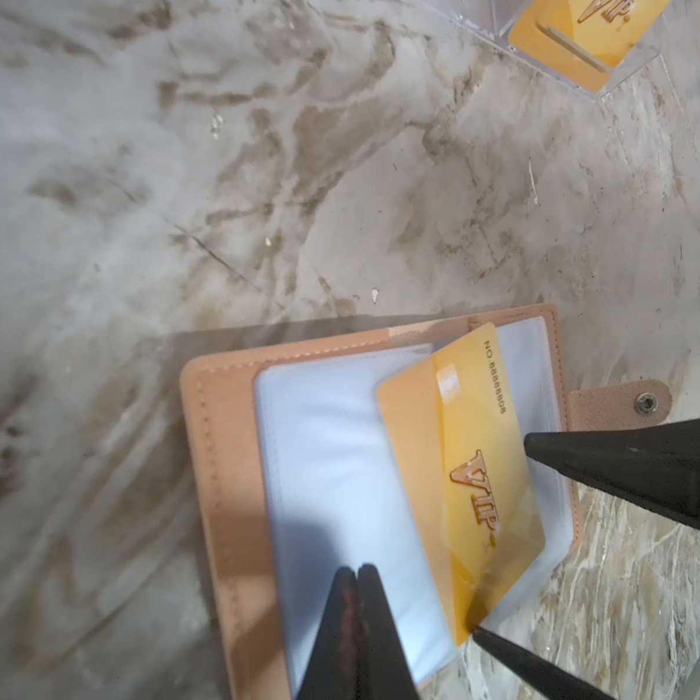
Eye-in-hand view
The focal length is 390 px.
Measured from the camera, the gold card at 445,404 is 12.3 cm away.
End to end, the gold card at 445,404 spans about 8.3 cm.
